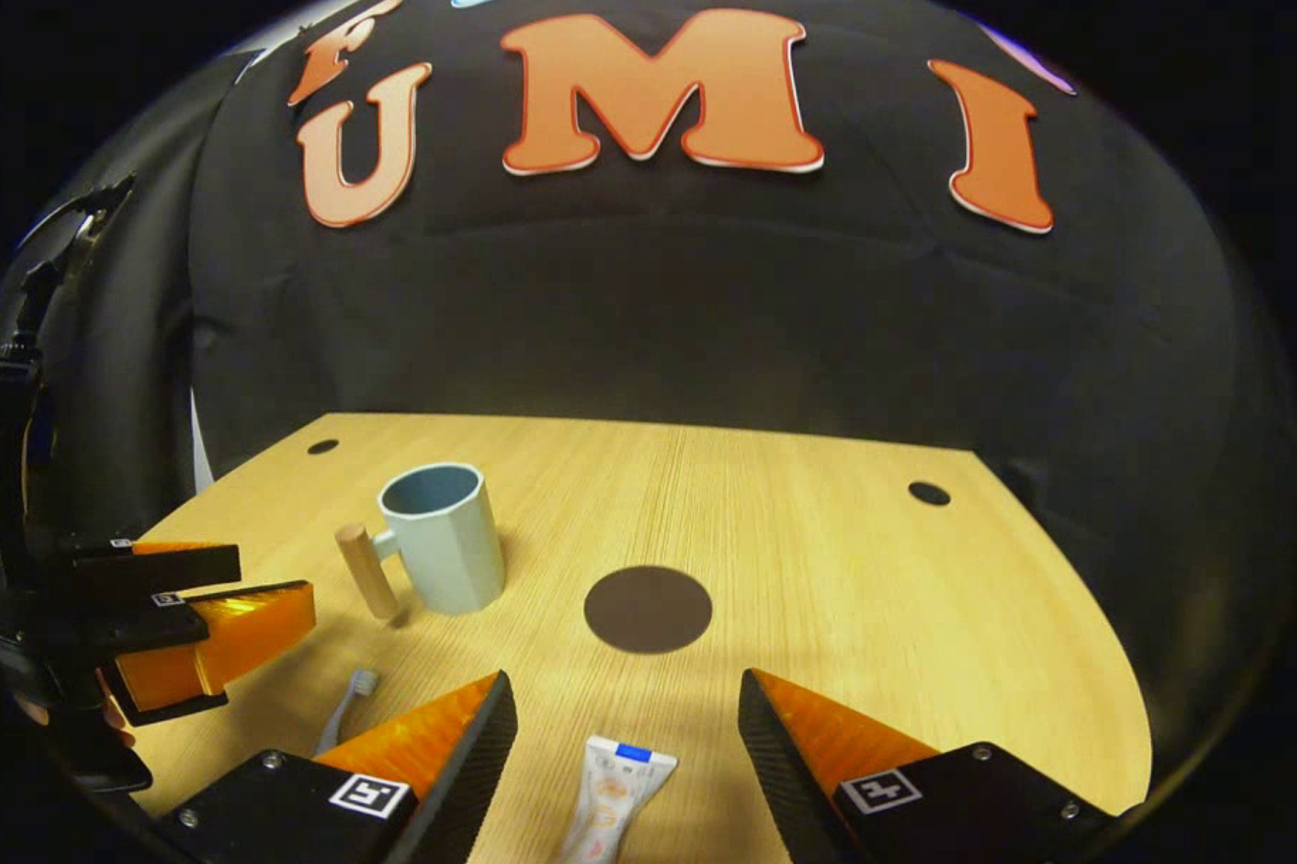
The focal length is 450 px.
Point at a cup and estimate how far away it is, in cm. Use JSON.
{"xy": [443, 538], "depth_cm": 29.6}
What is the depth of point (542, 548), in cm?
41.8
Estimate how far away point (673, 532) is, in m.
0.437
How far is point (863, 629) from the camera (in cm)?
30.9
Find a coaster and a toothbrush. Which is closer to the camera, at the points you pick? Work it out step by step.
Coaster: pixel (649, 609), depth ≈ 34.4 cm
Toothbrush: pixel (361, 683), depth ≈ 26.3 cm
Comparison: 26.3 < 34.4
Answer: toothbrush
